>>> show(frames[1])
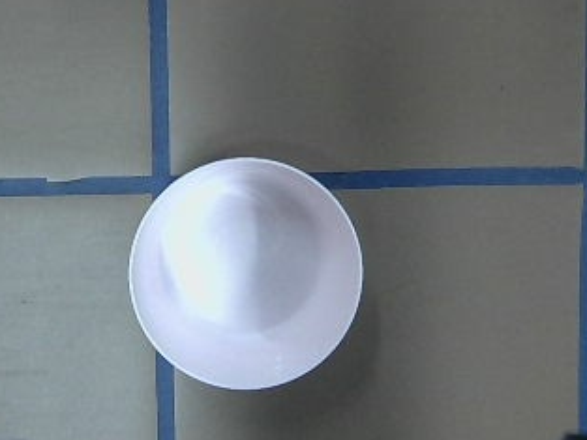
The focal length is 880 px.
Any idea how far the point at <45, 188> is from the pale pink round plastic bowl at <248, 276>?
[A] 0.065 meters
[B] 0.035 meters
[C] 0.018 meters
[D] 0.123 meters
D
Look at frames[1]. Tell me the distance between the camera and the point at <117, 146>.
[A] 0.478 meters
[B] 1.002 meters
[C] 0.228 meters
A
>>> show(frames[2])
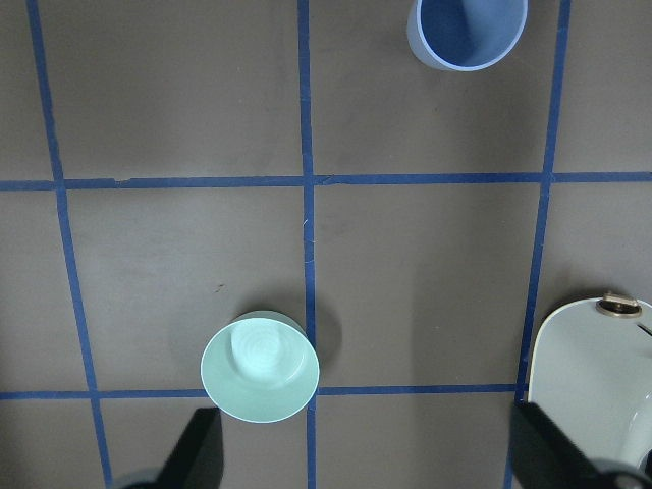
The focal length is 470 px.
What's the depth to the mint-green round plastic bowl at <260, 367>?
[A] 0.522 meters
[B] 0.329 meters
A
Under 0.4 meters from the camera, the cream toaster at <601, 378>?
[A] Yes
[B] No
B
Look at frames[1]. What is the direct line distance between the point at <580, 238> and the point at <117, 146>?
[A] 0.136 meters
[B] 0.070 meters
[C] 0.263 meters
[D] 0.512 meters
C
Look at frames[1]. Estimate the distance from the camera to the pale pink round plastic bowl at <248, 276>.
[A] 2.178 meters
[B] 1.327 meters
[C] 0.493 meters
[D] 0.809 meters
C
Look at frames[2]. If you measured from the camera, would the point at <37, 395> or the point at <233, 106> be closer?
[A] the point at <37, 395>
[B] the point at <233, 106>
B
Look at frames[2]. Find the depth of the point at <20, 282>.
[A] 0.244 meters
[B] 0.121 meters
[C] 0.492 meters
C
